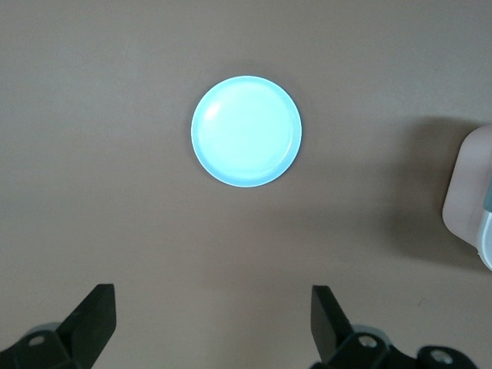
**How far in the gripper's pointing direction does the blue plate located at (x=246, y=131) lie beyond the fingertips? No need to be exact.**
About 42 cm

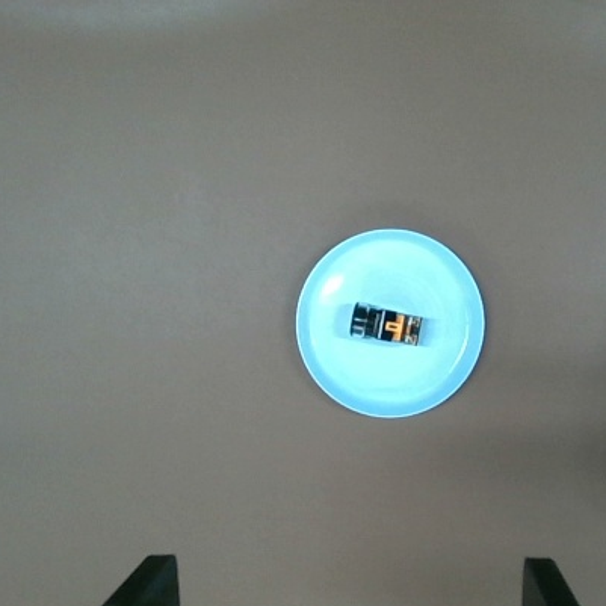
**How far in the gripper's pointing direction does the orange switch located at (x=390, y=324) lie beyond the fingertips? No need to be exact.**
About 40 cm

